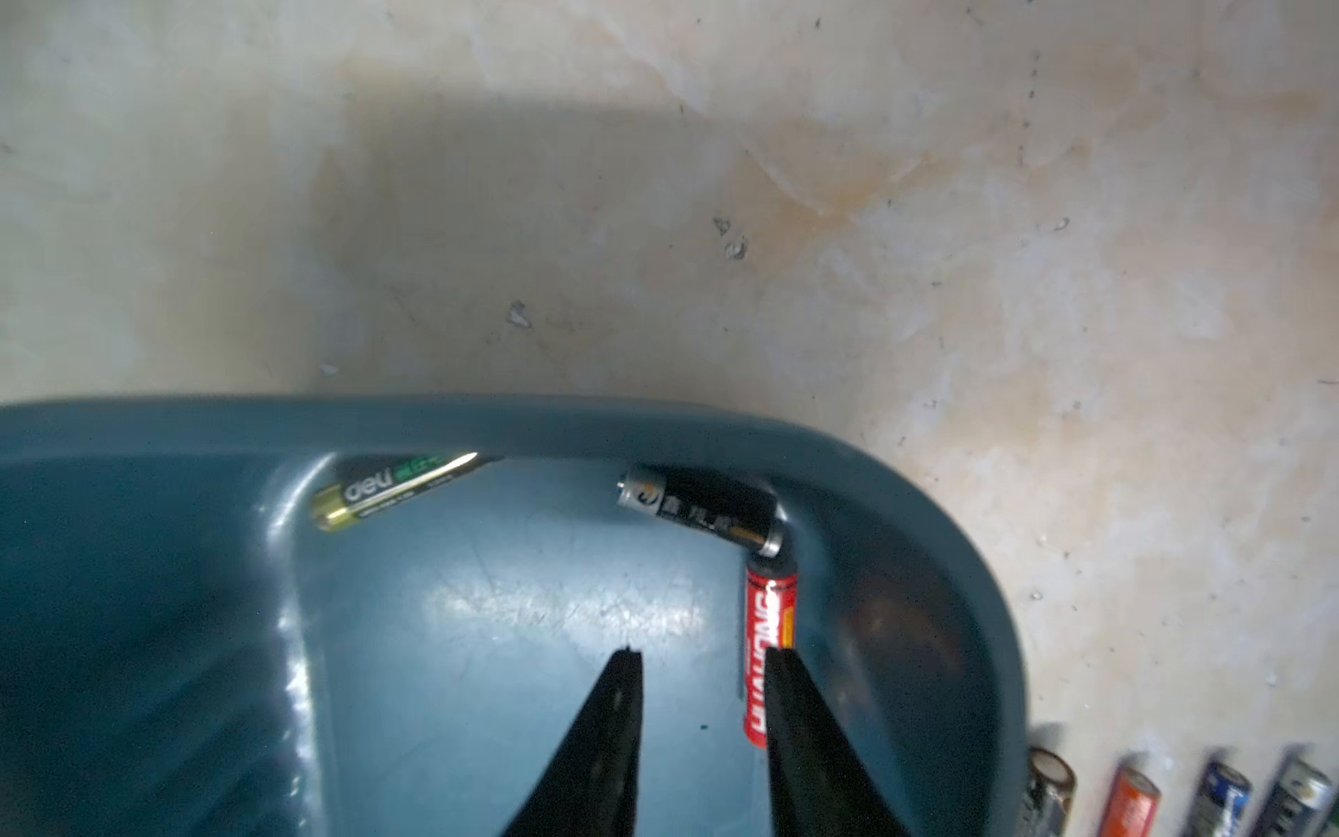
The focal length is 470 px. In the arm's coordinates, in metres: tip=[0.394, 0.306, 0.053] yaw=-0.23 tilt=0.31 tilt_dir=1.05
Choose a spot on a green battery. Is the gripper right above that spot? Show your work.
Green battery: pixel (379, 480)
Spot straight below the gripper: (688, 590)
Gap right in the picture ≈ -0.073 m
Gap up in the picture ≈ 0.034 m
Picture right, in the arm's axes = (cos(yaw), sin(yaw)) = (cos(-0.23), sin(-0.23)) = (0.974, -0.228)
Picture up, in the arm's axes = (-sin(yaw), cos(yaw)) = (0.228, 0.974)
Move = gap right × picture right + gap up × picture up = -0.073 × (0.974, -0.228) + 0.034 × (0.228, 0.974) = (-0.063, 0.050) m
Goal = tip + move = (0.394, 0.306) + (-0.063, 0.050) = (0.331, 0.356) m
Length of the move = √((-0.063)² + 0.050²) = 0.080 m
Lined up (within 0.02 m)? 0.080 ≥ 0.02, so no
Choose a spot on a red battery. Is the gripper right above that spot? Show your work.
Red battery: pixel (769, 573)
Spot straight below the gripper: (688, 590)
Gap right in the picture ≈ 0.020 m
Gap up in the picture ≈ 0.008 m
Picture right, in the arm's axes = (cos(yaw), sin(yaw)) = (cos(-0.23), sin(-0.23)) = (0.974, -0.228)
Picture up, in the arm's axes = (-sin(yaw), cos(yaw)) = (0.228, 0.974)
Move = gap right × picture right + gap up × picture up = 0.020 × (0.974, -0.228) + 0.008 × (0.228, 0.974) = (0.021, 0.003) m
Goal = tip + move = (0.394, 0.306) + (0.021, 0.003) = (0.415, 0.309) m
Length of the move = √(0.021² + 0.003²) = 0.021 m
Lined up (within 0.02 m)? 0.021 ≥ 0.02, so no
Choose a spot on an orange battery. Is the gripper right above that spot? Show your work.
Orange battery: pixel (1137, 786)
Spot straight below the gripper: (688, 590)
Gap right in the picture ≈ 0.150 m
Gap up in the picture ≈ -0.075 m
Picture right, in the arm's axes = (cos(yaw), sin(yaw)) = (cos(-0.23), sin(-0.23)) = (0.974, -0.228)
Picture up, in the arm's axes = (-sin(yaw), cos(yaw)) = (0.228, 0.974)
Move = gap right × picture right + gap up × picture up = 0.150 × (0.974, -0.228) + (-0.075) × (0.228, 0.974) = (0.129, -0.107) m
Goal = tip + move = (0.394, 0.306) + (0.129, -0.107) = (0.523, 0.199) m
Length of the move = √(0.129² + (-0.107)²) = 0.168 m
Lined up (within 0.02 m)? 0.168 ≥ 0.02, so no
